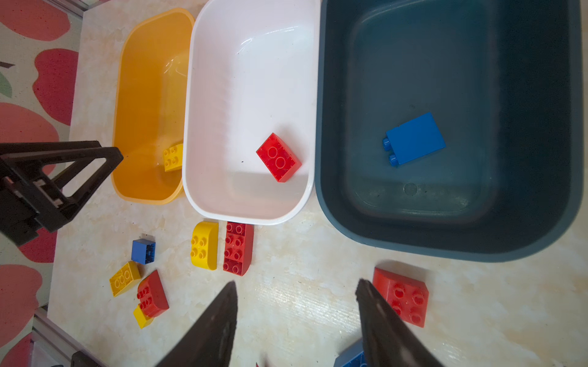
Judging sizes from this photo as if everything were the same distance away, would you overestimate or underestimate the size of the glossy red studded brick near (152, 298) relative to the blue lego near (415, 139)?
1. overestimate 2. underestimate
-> 2.
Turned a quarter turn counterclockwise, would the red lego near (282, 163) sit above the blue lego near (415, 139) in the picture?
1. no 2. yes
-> 1.
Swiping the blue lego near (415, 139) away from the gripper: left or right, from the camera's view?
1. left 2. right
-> 2.
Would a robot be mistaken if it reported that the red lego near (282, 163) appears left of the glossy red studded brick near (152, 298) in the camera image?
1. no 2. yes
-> 2.
